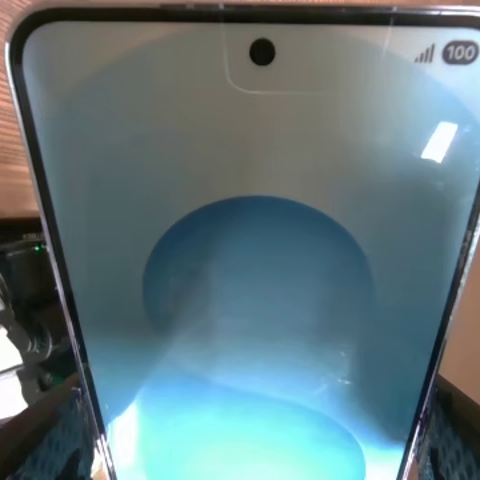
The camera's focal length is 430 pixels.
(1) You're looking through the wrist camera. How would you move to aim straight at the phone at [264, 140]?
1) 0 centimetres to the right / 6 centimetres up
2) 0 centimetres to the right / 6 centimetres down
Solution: 1) 0 centimetres to the right / 6 centimetres up
